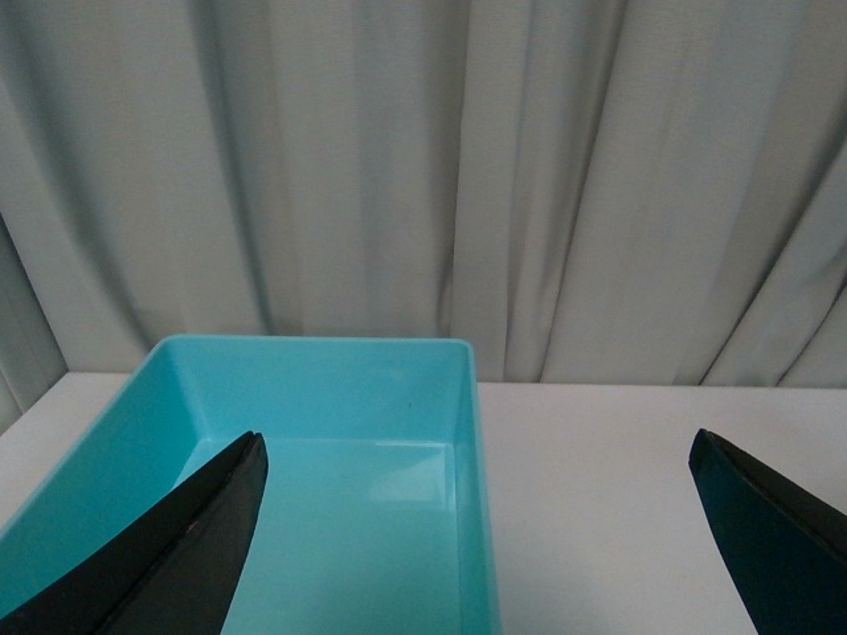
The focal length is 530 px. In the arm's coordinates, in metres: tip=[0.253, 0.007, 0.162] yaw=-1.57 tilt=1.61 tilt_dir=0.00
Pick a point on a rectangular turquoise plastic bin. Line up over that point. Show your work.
Rectangular turquoise plastic bin: pixel (372, 541)
Spot straight below the gripper: below the picture
Offset right in the picture: about -0.039 m
Offset up in the picture: about 0.182 m
Picture right, in the arm's axes = (cos(yaw), sin(yaw)) = (cos(-1.57), sin(-1.57)) = (0.001, -1.000)
Picture up, in the arm's axes = (-sin(yaw), cos(yaw)) = (1.000, 0.001)
Move = offset right * picture right + offset up * picture up = -0.039 * (0.001, -1.000) + 0.182 * (1.000, 0.001) = (0.182, 0.039) m
Goal = tip + move = (0.253, 0.007) + (0.182, 0.039) = (0.435, 0.046) m
Length of the move = sqrt(0.182^2 + 0.039^2) = 0.186 m
Already lined up (within 0.02 m)? 0.186 >= 0.02, so no
